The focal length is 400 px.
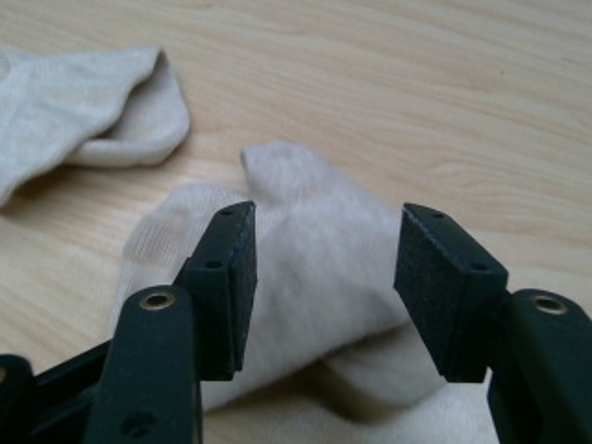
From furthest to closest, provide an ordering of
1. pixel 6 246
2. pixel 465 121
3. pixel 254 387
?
pixel 465 121
pixel 6 246
pixel 254 387

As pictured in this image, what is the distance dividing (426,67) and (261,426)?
21.0 cm

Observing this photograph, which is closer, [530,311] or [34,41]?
[530,311]

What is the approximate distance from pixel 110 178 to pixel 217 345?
0.11 m

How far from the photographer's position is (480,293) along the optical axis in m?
0.07

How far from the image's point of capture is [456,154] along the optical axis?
192 millimetres

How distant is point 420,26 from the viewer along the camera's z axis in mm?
263

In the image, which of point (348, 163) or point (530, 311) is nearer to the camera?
point (530, 311)

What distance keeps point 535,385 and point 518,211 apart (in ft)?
0.45

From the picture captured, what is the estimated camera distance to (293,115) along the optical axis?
0.20m

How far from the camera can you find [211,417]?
0.11 m

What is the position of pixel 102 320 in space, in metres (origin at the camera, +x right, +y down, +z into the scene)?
(-0.062, 0.032, 0.127)

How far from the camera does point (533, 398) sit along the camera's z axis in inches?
2.37

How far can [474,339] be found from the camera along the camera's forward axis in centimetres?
7.6

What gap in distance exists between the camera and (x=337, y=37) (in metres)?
0.24

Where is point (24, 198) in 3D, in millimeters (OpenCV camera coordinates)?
(-104, -9, 153)

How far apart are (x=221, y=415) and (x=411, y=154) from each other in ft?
0.45

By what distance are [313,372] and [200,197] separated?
7.6 cm

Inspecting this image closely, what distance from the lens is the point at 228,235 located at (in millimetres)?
86

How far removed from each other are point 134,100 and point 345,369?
0.14 metres

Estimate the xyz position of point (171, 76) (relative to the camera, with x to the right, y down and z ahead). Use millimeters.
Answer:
(-62, -72, 198)

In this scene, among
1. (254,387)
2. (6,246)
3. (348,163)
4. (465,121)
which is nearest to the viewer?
(254,387)

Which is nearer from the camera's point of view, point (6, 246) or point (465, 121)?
point (6, 246)
